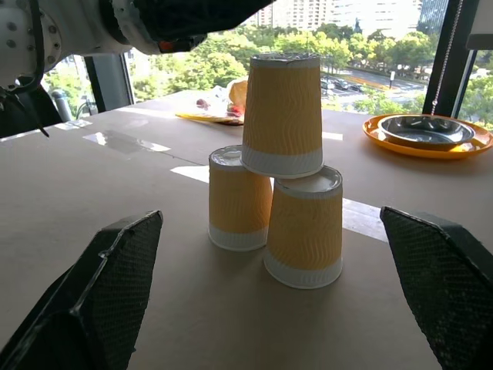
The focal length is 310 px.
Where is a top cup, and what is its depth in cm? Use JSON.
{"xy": [283, 115], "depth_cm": 21.1}
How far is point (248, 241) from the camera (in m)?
0.291
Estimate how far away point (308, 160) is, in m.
0.226
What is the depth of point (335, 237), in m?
0.238
